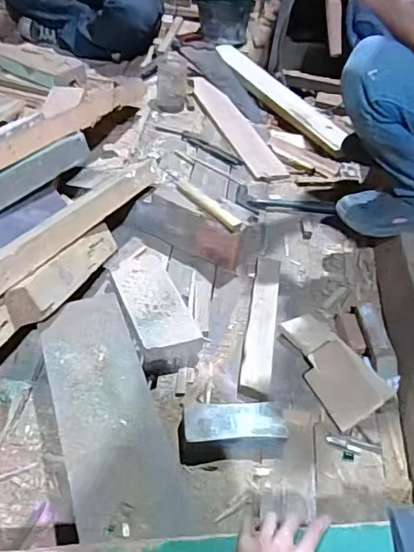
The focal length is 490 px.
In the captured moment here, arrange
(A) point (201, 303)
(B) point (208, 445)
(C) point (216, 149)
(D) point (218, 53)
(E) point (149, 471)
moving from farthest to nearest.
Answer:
(D) point (218, 53), (C) point (216, 149), (A) point (201, 303), (B) point (208, 445), (E) point (149, 471)

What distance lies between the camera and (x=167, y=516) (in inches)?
25.01

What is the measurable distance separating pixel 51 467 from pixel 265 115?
1405mm

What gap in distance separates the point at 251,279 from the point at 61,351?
47.5cm

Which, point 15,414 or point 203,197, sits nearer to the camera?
point 15,414

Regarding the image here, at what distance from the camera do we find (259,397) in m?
0.873

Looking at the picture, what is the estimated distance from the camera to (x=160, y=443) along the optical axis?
70.6 centimetres

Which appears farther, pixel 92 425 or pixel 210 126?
pixel 210 126

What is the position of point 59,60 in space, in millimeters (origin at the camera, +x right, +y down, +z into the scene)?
(-543, -793, 1840)

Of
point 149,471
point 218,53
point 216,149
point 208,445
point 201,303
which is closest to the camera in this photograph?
point 149,471

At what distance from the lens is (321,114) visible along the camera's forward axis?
1.733 m

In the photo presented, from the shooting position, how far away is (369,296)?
44.18 inches

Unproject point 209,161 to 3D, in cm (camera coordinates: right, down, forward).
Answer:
(0.7, -34.9, 152.2)

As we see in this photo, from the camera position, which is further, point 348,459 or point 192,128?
point 192,128

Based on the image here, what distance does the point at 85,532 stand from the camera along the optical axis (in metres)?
0.605

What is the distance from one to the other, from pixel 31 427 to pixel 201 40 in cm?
175.0

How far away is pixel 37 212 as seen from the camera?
102.2 cm

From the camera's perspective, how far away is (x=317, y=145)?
1637mm

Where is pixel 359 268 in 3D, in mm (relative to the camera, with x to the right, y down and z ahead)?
(366, -16, 1191)

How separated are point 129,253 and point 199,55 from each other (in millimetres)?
1159

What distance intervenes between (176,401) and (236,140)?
3.343ft

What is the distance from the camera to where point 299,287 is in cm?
112.3

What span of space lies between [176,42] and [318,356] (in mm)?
1638
